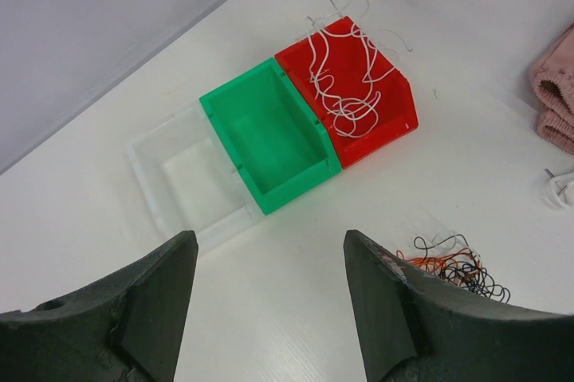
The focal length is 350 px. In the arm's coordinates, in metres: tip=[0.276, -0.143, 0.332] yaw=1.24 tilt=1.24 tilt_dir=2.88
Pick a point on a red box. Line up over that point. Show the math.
Red box: at (347, 61)
Spot straight below the gripper: (319, 288)
Error right in the picture ≈ 0.060 m
Error up in the picture ≈ 0.315 m
Picture right, in the arm's axes = (cos(yaw), sin(yaw)) = (cos(1.24), sin(1.24)) = (0.325, 0.946)
Picture up, in the arm's axes = (-sin(yaw), cos(yaw)) = (-0.946, 0.325)
Move = error right × picture right + error up × picture up = 0.060 × (0.325, 0.946) + 0.315 × (-0.946, 0.325) = (-0.278, 0.159) m
New position = tip + move = (0.276, -0.143) + (-0.278, 0.159) = (-0.002, 0.016) m
Length of the move = √((-0.278)² + 0.159²) = 0.320 m
Lined up to begin with (within 0.02 m)? 0.320 ≥ 0.02, so no
